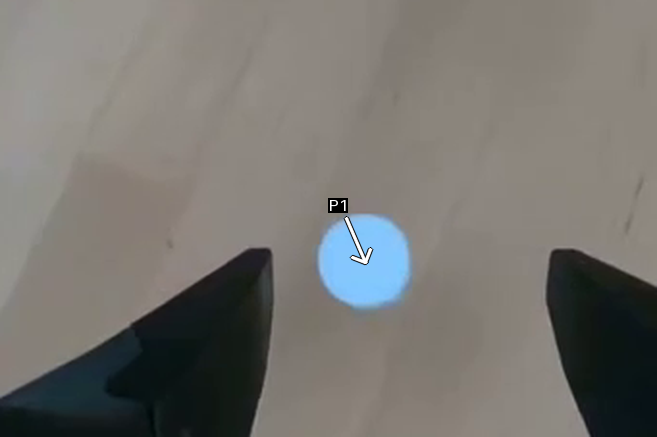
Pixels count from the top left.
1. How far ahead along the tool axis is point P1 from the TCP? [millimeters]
Roughly 63 millimetres ahead of the tips.
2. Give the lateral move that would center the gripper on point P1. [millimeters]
7 millimetres to the left to line up with point P1.
